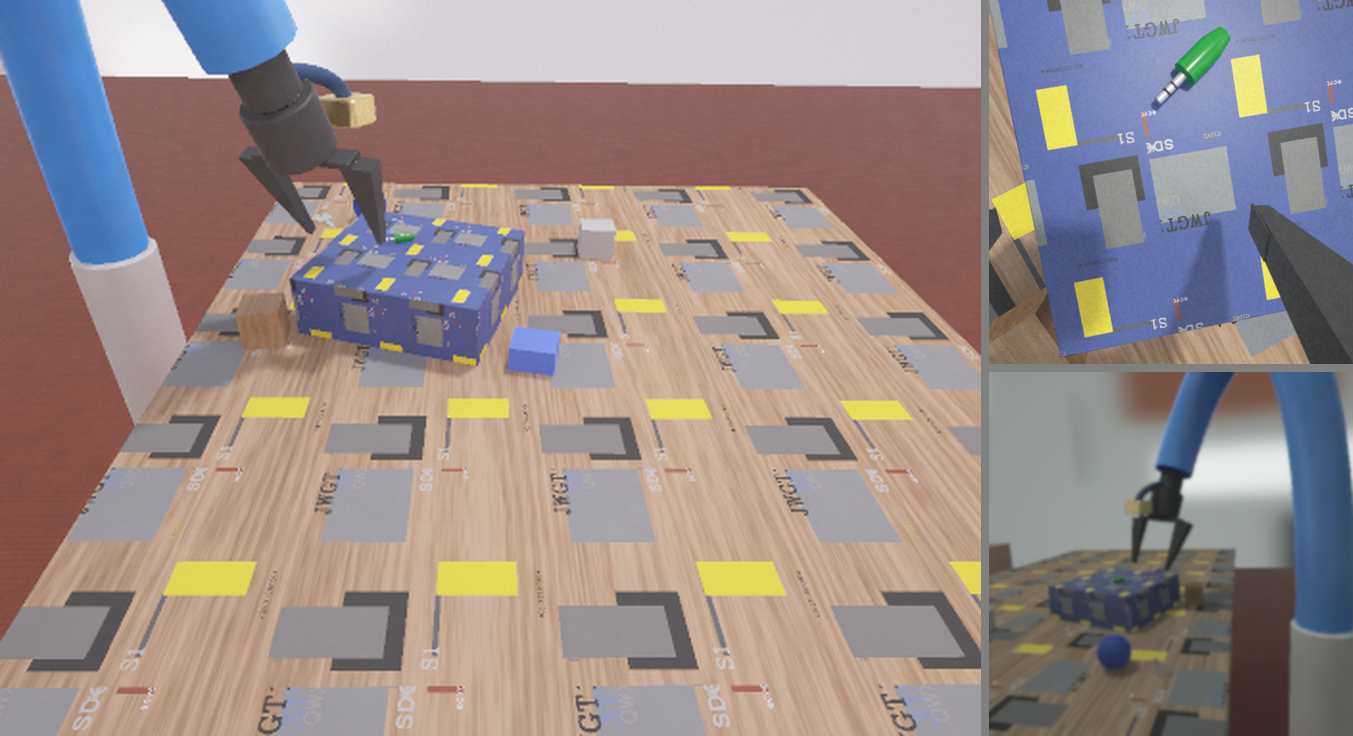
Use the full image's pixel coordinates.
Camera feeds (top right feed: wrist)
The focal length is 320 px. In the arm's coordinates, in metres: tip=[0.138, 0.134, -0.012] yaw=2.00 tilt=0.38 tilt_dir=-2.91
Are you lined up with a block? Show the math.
Block: pixel (1022, 337)
Where the gripper would land: (1125, 206)
Error right in the image ~ -0.048 m
Error up in the image ~ -0.063 m
Image right, in the arm's axes = (cos(yaw), sin(yaw)) = (cos(2.00), sin(2.00)) = (-0.416, 0.909)
Image up, in the arm's axes = (-sin(yaw), cos(yaw)) = (-0.909, -0.416)
Move = error right * image right + error up * image up = -0.048 * (-0.416, 0.909) + (-0.063) * (-0.909, -0.416) = (0.077, -0.017) m
Target = tip + move = (0.138, 0.134) + (0.077, -0.017) = (0.215, 0.117) m
Distance to move = sqrt(0.077**2 + (-0.017)**2) = 0.079 m
Lined up (within 0.02 m)? 0.079 >= 0.02, so no
